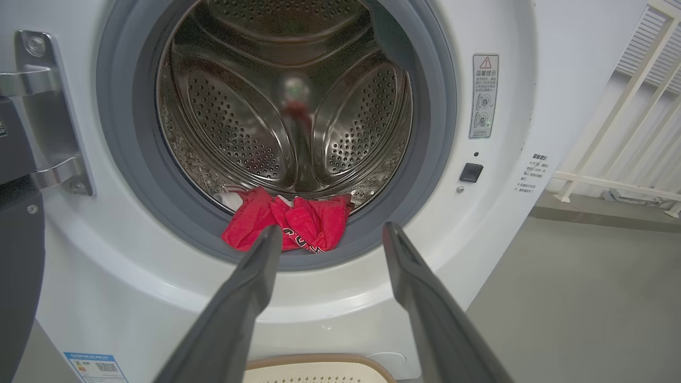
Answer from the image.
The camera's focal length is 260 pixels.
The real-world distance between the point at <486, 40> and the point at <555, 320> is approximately 913 mm.
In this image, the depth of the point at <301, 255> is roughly 338 mm.
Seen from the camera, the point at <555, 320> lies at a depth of 775 mm.
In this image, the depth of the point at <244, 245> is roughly 309 mm.
